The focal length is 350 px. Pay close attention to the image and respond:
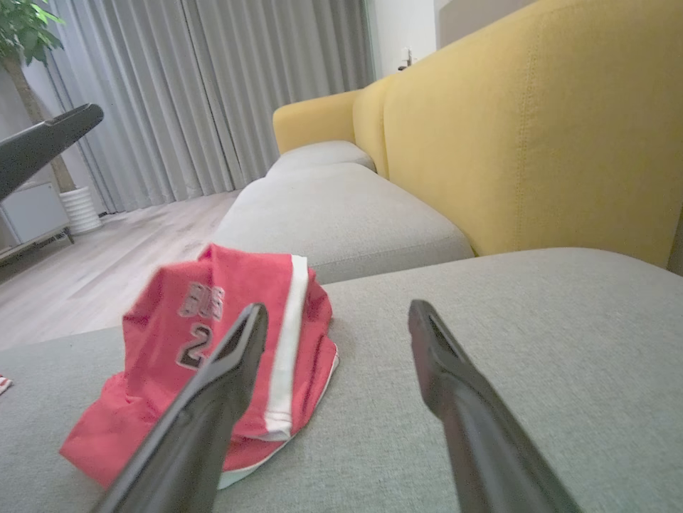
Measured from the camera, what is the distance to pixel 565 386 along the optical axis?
0.23 metres

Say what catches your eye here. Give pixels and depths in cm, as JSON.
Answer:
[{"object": "garment", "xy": [198, 342], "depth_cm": 24.0}]

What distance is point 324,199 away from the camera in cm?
90.8

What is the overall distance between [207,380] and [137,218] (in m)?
3.61

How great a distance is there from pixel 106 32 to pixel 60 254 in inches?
80.40

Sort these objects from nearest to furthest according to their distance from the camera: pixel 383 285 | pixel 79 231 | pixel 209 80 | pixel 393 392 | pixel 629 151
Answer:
pixel 393 392, pixel 383 285, pixel 629 151, pixel 79 231, pixel 209 80

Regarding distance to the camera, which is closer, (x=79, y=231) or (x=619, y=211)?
(x=619, y=211)

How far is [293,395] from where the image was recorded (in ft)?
0.77

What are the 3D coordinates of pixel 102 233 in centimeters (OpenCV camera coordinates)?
(-197.0, -19.0, 284.2)

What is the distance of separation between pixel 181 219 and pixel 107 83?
5.300 ft

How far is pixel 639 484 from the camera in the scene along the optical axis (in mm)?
170

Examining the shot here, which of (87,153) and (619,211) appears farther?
(87,153)

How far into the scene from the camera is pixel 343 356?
29.1cm

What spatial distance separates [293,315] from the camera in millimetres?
268

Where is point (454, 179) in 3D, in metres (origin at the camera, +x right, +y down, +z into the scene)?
(0.238, -0.161, 0.758)

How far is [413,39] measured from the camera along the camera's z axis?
1969 mm

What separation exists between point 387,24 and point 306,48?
3.401ft

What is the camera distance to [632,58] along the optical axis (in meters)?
0.48
